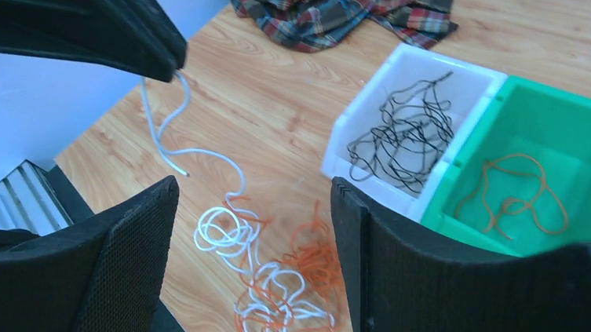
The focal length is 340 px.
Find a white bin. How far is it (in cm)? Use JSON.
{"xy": [414, 64], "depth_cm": 40.4}
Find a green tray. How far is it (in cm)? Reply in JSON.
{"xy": [541, 122], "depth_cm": 35.1}
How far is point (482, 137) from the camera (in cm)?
31.8
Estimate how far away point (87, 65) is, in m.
0.601
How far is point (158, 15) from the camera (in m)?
0.122
